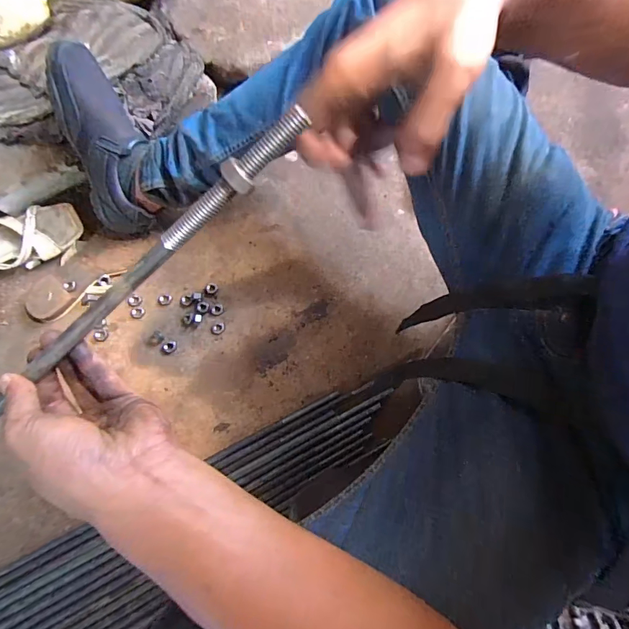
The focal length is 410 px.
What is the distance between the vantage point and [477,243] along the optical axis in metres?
0.424

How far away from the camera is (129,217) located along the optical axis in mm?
624

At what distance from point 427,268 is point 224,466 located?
46.6 cm

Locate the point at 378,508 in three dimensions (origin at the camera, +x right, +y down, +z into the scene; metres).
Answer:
(0.051, 0.155, 0.326)

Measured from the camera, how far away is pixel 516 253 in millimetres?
402

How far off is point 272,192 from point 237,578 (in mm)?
648

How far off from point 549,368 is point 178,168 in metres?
0.524

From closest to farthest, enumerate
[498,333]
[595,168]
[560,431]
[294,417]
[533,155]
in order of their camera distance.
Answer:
[560,431]
[498,333]
[533,155]
[294,417]
[595,168]

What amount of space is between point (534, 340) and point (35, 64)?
2.756 feet

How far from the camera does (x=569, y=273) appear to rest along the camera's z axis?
0.365 m

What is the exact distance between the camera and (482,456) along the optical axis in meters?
0.346

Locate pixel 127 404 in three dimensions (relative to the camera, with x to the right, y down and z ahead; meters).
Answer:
(-0.126, 0.060, 0.274)

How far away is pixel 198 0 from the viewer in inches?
28.85

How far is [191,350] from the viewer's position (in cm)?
68.3

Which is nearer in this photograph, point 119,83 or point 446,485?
point 446,485

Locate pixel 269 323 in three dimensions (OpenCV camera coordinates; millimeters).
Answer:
(-76, 15, 692)

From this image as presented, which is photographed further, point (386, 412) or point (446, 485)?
point (386, 412)

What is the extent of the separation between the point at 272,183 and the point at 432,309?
418 millimetres

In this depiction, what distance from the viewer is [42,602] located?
0.581m

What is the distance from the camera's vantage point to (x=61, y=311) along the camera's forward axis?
0.677m

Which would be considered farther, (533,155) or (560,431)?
(533,155)

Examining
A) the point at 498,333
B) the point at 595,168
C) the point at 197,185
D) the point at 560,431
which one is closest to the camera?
the point at 560,431

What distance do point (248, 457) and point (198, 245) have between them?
1.200 feet
